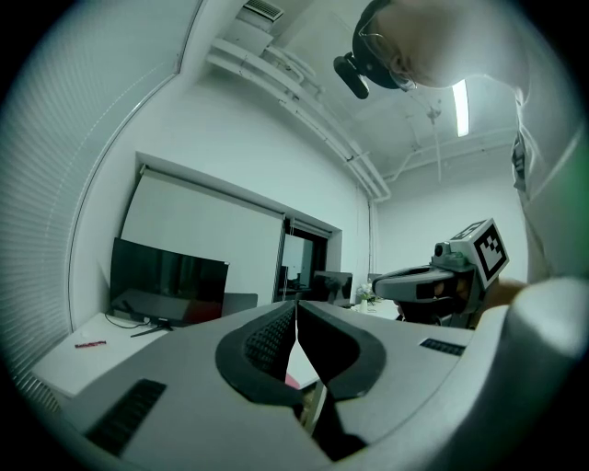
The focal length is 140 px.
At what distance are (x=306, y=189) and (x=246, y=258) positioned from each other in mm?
977

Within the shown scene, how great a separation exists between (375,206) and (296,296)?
8.848 ft

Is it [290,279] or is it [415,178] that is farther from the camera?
[415,178]

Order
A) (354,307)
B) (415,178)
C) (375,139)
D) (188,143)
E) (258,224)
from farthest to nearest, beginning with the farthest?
(415,178) → (375,139) → (354,307) → (258,224) → (188,143)

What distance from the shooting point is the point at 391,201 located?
2667 mm

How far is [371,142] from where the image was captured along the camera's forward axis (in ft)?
6.959

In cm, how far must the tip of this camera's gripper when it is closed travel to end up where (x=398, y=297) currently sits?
12.8

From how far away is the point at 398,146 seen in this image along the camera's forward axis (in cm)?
208.1

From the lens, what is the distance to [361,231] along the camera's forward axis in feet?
7.741

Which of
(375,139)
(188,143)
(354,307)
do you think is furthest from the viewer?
(375,139)

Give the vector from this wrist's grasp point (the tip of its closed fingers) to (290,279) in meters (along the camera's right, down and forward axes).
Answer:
(-0.051, 0.480, 1.514)

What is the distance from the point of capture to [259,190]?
114.7cm

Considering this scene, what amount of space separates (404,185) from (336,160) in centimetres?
178.8

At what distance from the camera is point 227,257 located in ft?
3.496

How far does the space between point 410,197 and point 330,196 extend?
80.26 inches

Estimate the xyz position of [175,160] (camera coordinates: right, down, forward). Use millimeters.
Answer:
(-823, -518, 723)

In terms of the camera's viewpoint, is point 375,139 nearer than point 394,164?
Yes

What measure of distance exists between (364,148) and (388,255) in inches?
86.12

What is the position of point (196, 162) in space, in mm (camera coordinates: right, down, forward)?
(-708, -529, 823)

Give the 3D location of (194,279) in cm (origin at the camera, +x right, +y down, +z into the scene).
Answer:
(-51.6, 23.1, 61.8)

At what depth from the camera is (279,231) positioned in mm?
1417

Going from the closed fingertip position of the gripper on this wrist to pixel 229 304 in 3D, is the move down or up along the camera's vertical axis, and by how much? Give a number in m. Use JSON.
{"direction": "down", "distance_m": 0.416}

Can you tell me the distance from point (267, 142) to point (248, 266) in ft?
4.055

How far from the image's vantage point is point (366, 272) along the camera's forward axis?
93.81 inches

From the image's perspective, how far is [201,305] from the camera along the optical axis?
0.623m

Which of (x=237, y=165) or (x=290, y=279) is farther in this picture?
(x=290, y=279)

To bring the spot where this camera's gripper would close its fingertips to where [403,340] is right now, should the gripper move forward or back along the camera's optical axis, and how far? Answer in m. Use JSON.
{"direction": "back", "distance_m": 0.070}
